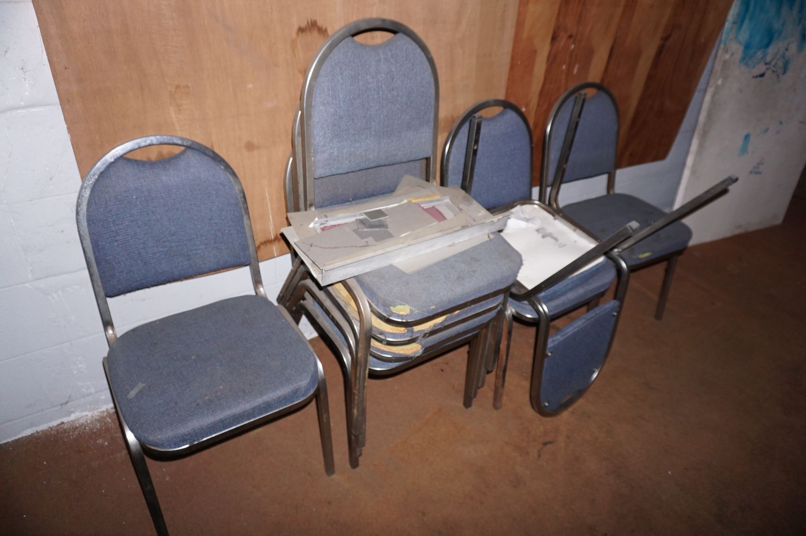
measured distance the chair seat cushion at (208, 372) to the chrome chair frame at (335, 312): 0.30 meters
depth of the chair seat cushion at (208, 372): 1.27 meters
the chair stack at (368, 163) camera depth: 1.50 meters
